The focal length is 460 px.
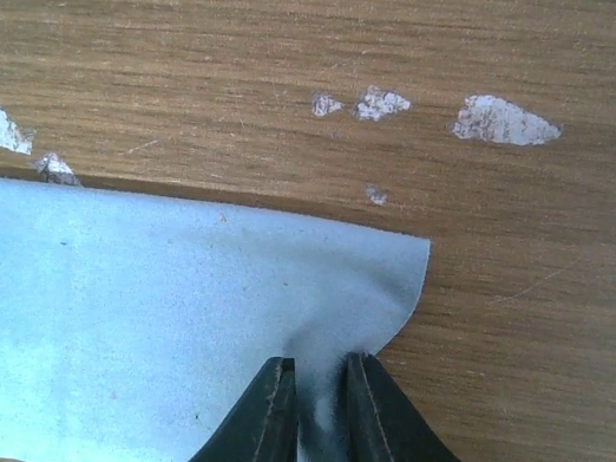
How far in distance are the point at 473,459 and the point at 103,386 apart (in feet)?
0.27

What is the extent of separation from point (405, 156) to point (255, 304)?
1.67 inches

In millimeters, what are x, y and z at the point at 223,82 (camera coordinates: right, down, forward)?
(-17, -29, 90)

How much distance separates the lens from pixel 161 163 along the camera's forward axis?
96mm

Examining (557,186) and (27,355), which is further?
(27,355)

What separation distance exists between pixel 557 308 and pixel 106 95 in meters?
0.10

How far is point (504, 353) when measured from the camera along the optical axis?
3.57 inches

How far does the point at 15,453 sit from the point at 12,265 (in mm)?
48

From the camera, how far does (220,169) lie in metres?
0.09

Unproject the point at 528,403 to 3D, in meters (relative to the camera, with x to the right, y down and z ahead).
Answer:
(0.044, 0.035, 0.092)

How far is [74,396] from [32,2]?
8.6 cm

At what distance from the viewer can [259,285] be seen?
0.312 feet

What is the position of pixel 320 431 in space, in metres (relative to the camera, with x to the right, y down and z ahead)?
(0.003, 0.043, 0.098)

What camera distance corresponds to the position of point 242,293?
0.10 meters

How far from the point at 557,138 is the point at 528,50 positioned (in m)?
0.02

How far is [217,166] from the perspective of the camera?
0.307 feet

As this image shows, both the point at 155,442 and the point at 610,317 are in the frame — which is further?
the point at 155,442

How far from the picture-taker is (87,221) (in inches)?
3.92

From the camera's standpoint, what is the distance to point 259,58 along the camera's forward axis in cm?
8.8

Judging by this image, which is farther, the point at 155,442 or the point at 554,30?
the point at 155,442

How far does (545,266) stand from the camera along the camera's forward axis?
0.283 ft
